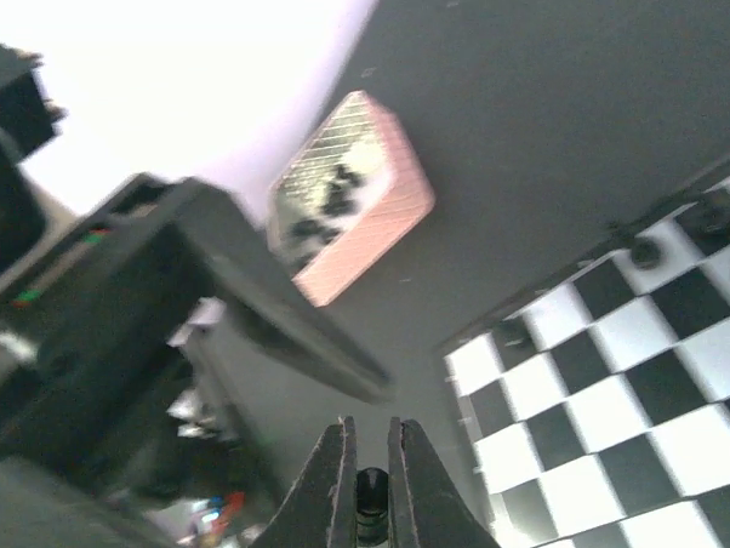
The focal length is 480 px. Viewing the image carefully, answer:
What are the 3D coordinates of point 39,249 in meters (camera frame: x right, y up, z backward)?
(-0.095, 0.007, -0.136)

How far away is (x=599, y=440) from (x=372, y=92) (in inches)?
18.78

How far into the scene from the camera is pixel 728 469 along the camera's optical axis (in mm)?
204

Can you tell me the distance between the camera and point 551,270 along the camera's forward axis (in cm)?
32.1

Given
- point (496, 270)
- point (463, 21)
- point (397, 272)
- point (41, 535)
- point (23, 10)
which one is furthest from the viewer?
point (23, 10)

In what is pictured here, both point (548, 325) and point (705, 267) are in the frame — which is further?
point (548, 325)

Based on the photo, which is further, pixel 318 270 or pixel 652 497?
pixel 318 270

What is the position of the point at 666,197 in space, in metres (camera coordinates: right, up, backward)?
(0.178, 0.045, -0.281)

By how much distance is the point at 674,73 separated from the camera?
11.98 inches

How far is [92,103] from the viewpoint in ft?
1.991

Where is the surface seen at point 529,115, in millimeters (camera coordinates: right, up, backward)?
(132, 127, -384)

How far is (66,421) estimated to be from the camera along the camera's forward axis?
13.7 cm

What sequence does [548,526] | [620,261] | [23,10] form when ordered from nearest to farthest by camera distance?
1. [548,526]
2. [620,261]
3. [23,10]

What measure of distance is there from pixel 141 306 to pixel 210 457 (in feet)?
1.277

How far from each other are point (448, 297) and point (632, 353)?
6.01 inches

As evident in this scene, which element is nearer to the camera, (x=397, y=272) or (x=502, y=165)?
(x=502, y=165)

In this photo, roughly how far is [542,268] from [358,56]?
461 mm

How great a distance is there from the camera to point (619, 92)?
1.081 ft

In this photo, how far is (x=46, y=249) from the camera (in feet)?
0.444

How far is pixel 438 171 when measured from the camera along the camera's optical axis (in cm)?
44.4

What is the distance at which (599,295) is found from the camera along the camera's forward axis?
27.4 centimetres

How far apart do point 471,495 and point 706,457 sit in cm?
13.5

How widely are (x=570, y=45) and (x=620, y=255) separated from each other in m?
0.200
